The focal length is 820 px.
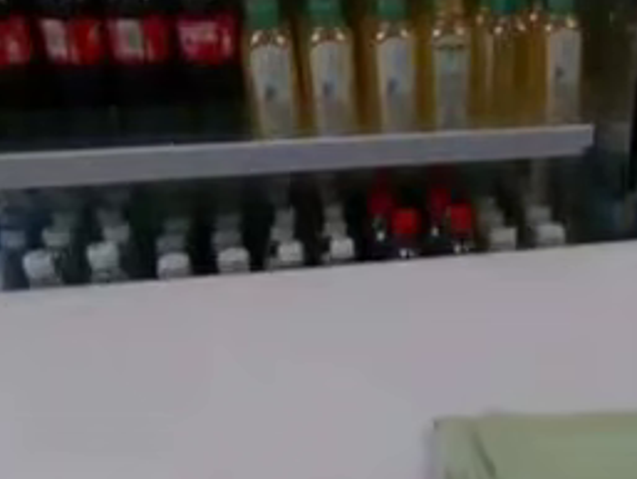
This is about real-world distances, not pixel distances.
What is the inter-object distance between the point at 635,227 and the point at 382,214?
34.1 cm

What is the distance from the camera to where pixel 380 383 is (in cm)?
41.3

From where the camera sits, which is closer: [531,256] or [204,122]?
[531,256]

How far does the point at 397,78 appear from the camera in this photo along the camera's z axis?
102.5 cm

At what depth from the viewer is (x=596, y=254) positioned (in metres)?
0.53

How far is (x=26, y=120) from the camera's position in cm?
102.9

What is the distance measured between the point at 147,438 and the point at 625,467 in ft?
0.71

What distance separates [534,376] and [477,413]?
0.147 feet

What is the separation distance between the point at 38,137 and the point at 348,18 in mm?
382

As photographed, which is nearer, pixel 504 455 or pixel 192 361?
pixel 504 455

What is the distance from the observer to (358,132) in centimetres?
104.9

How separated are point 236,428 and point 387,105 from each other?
706mm

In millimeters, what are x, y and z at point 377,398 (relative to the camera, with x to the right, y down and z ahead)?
(29, 78, 401)

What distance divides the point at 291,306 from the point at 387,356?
0.08 meters

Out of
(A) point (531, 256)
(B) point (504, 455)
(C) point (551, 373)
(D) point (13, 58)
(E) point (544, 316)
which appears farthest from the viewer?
(D) point (13, 58)

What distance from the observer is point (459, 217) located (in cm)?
109.1

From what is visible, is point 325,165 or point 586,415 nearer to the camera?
point 586,415

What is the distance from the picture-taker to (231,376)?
1.417 ft

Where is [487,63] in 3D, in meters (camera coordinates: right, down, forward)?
(0.213, -0.221, 1.033)

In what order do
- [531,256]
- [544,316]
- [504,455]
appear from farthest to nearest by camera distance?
[531,256], [544,316], [504,455]

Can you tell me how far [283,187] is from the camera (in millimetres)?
1266

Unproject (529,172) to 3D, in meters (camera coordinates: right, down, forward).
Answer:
(0.329, -0.106, 1.255)

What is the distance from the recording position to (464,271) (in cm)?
52.1
